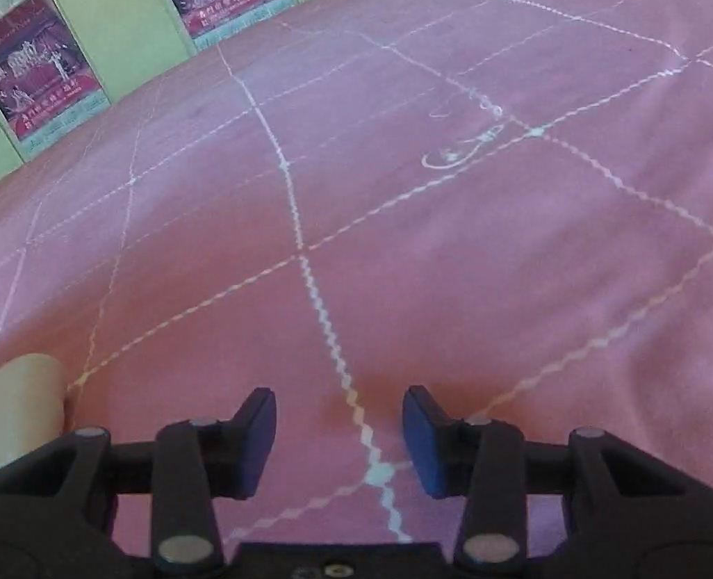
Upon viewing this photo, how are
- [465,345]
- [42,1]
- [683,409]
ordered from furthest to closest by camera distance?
[42,1] > [465,345] > [683,409]

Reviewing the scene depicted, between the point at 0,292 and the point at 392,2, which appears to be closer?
the point at 0,292

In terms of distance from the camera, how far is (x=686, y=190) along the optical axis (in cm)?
21.7

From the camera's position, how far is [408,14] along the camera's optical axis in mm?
592

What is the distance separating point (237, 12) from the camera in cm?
165.6

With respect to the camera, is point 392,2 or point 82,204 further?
point 392,2

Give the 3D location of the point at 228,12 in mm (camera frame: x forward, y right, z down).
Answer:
(1645, -456, -995)

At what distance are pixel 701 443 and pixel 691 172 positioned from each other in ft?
0.503

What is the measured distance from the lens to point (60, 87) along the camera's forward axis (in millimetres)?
1571

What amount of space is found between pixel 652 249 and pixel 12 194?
40.71 inches

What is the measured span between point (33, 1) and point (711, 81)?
1970 mm

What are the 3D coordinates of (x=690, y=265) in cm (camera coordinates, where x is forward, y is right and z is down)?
(18.7, 14.0, -1.0)

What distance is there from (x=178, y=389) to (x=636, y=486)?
0.205m

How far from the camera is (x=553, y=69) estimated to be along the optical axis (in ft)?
1.092

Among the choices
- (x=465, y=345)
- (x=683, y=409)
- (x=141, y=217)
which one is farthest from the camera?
(x=141, y=217)

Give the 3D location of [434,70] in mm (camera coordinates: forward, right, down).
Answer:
(409, 66, -184)

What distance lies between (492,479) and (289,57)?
68.8 centimetres

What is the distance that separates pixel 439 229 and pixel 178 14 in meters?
1.770

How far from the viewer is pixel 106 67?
5.242 ft

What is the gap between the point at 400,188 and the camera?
0.289 meters

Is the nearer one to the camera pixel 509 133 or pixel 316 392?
pixel 316 392

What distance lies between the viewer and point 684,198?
0.213m

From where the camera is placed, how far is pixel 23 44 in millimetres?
1436
